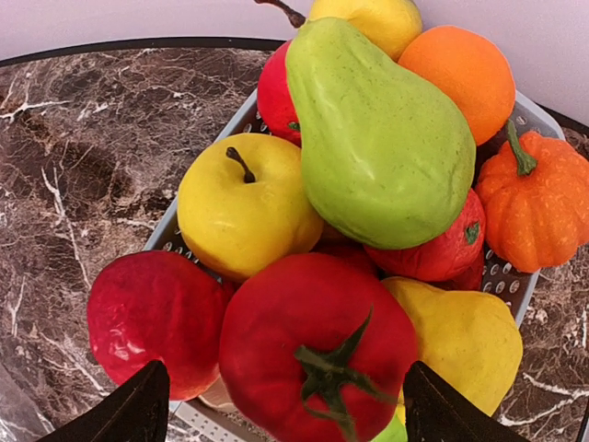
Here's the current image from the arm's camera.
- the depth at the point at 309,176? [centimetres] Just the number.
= 11.5
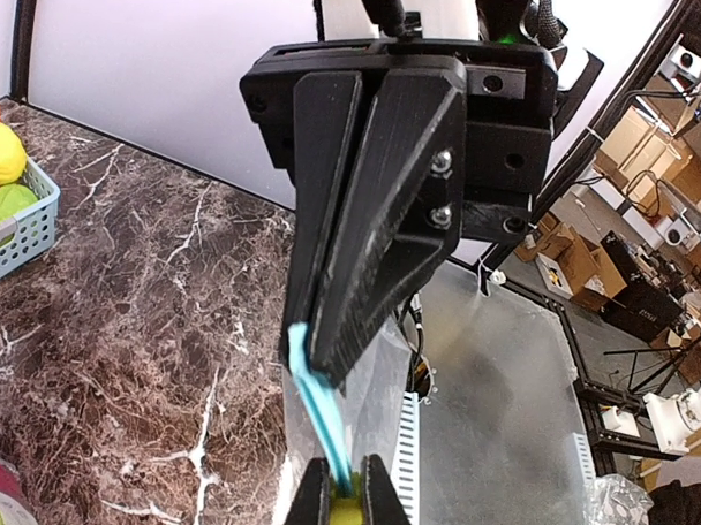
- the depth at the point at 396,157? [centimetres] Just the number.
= 8.7
